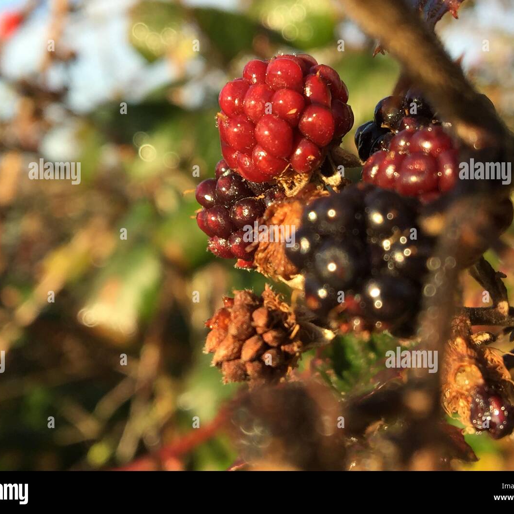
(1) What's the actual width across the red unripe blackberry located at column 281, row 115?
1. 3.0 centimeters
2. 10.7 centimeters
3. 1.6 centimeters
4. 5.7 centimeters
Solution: 3
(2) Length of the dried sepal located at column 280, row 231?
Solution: 1.2 centimeters
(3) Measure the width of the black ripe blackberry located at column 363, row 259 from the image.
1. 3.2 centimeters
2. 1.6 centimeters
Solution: 2
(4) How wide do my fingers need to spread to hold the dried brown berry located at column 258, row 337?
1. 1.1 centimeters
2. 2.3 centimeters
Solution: 1
